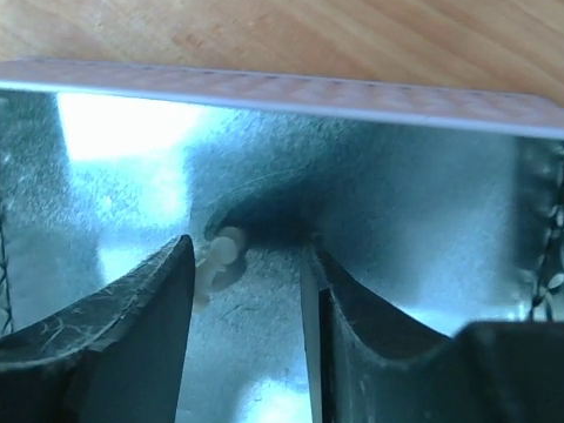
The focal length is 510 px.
The camera's distance to the point at (207, 376) comes out to 18 cm.
The camera sees the point at (421, 249) at a depth of 15 cm.
The camera is separated from the point at (432, 87) by 13 cm.
